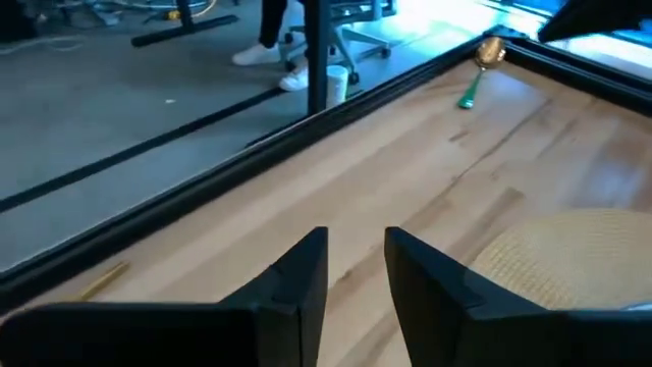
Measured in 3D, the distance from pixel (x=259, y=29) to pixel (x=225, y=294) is 96.3 in.
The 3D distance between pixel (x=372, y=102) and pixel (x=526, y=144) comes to 7.8 in.
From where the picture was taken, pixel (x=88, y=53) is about 78.9 in away.
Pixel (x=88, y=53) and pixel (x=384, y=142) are 92.9 in apart.
